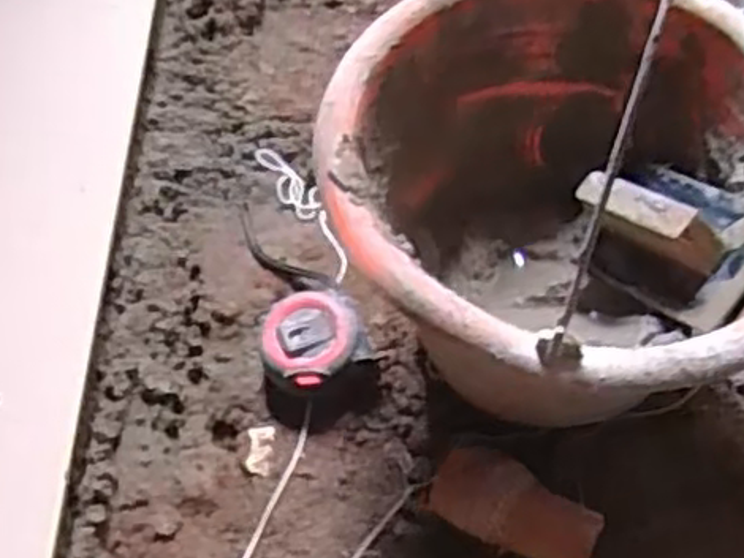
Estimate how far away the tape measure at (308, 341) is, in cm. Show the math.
Edges: (259, 340), (368, 341)
True size ≈ 6.5 cm
Size in the image = sqrt((368 - 259)^2 + (341 - 340)^2) = 109 px
Focal length ≈ 990 px
Depth = focal length * true size / size in the image = 990 * 6.5 / 109 = 59.0 cm
